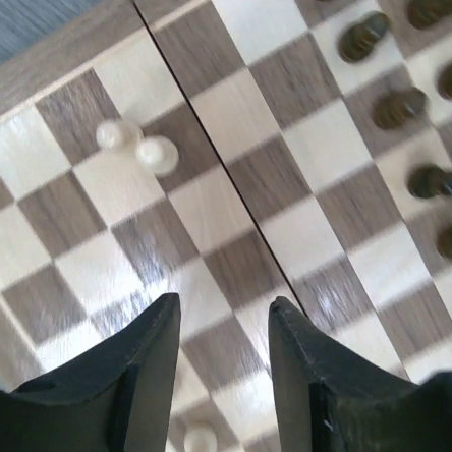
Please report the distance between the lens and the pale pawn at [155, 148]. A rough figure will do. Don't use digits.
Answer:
Sixteen centimetres.
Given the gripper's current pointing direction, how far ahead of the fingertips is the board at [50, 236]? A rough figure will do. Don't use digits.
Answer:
Five centimetres.
